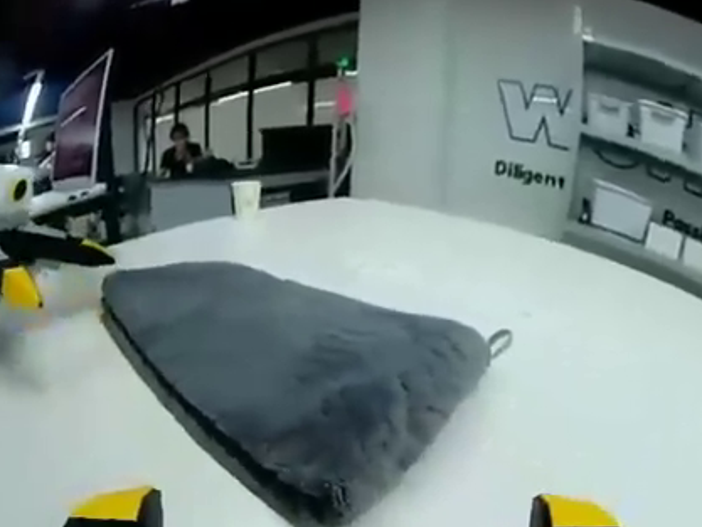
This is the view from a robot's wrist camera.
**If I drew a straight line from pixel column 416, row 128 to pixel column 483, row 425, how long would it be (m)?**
Somewhere around 2.65m.

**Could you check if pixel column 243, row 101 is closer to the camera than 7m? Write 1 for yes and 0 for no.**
1

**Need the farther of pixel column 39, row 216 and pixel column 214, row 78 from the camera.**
The farther one is pixel column 214, row 78.

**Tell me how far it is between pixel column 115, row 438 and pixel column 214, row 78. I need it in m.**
Looks like 5.25m.

